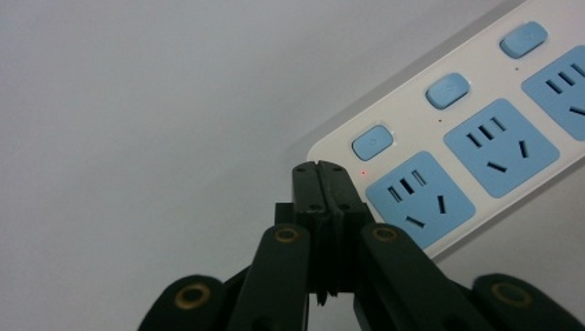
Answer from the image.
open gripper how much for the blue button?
1.1 cm
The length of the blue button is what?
1.9 cm
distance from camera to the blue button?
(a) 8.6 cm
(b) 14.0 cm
(b) 14.0 cm
